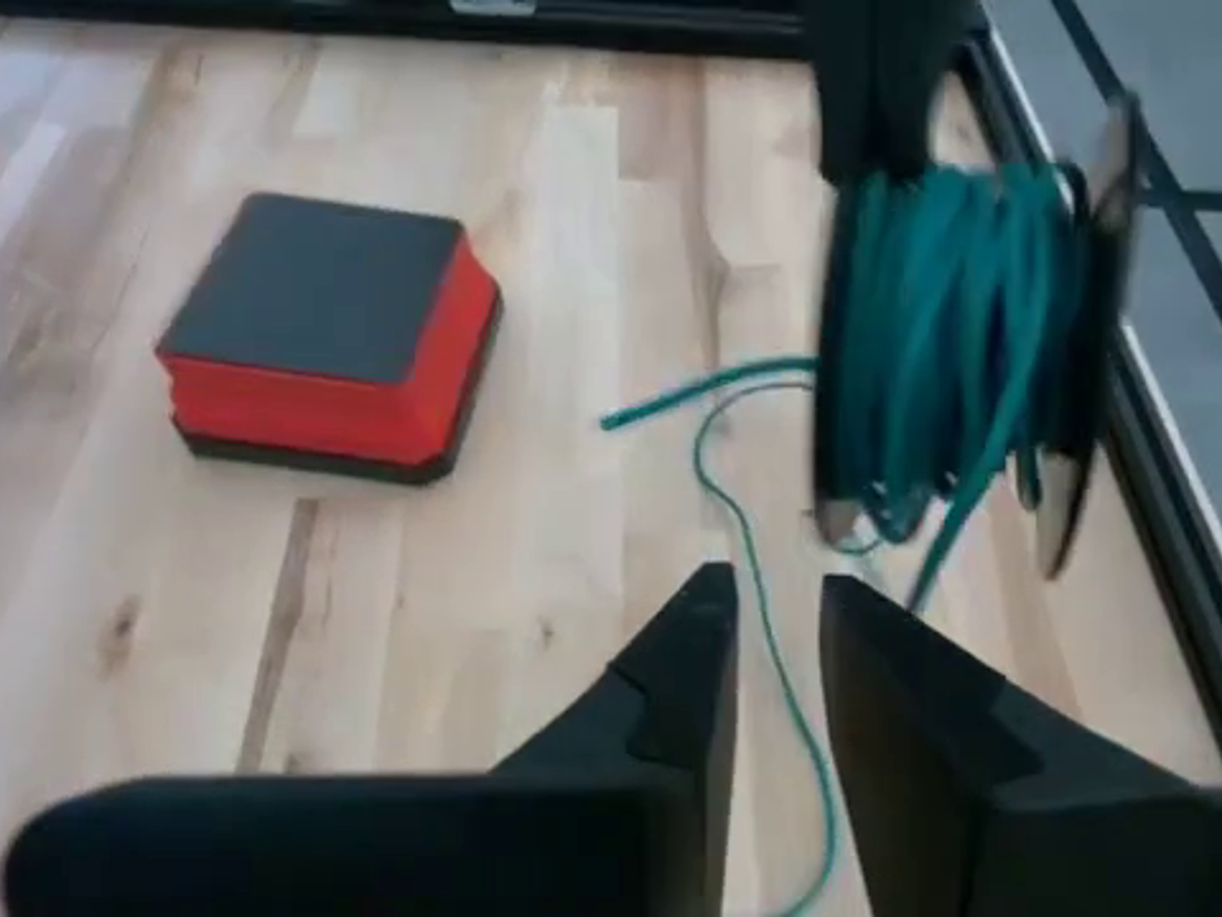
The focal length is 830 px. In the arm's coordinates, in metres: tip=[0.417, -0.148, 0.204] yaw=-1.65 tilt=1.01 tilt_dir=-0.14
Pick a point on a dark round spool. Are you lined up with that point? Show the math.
Dark round spool: pixel (1093, 312)
Spot straight below the gripper: (670, 892)
Offset right in the picture ≈ 0.038 m
Offset up in the picture ≈ 0.030 m
Picture right, in the arm's axes = (cos(yaw), sin(yaw)) = (cos(-1.65), sin(-1.65)) = (-0.079, -0.997)
Picture up, in the arm's axes = (-sin(yaw), cos(yaw)) = (0.997, -0.079)
Move = offset right * picture right + offset up * picture up = 0.038 * (-0.079, -0.997) + 0.030 * (0.997, -0.079) = (0.027, -0.040) m
Target = tip + move = (0.417, -0.148) + (0.027, -0.040) = (0.444, -0.188) m
Distance to move = sqrt(0.027^2 + (-0.040)^2) = 0.048 m
Lined up (within 0.02 m)? 0.048 >= 0.02, so no
